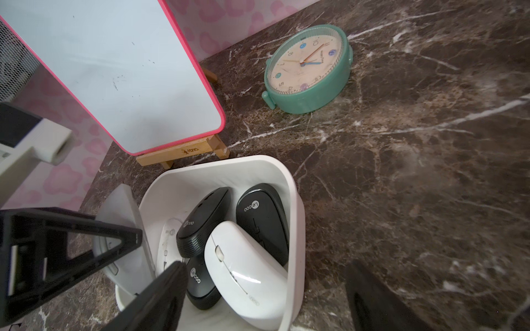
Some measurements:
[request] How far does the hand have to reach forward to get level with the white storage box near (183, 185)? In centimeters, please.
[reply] 18.7 cm
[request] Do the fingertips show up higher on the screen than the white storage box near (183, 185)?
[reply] no
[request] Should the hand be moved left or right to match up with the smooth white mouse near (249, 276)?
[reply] left
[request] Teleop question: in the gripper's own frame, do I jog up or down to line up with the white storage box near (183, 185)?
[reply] down
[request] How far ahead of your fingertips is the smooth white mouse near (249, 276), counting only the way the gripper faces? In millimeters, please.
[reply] 48 mm
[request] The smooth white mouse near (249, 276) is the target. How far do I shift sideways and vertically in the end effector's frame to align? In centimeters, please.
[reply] 1.3 cm to the left; 7.3 cm down
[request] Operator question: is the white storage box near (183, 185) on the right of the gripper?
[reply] no
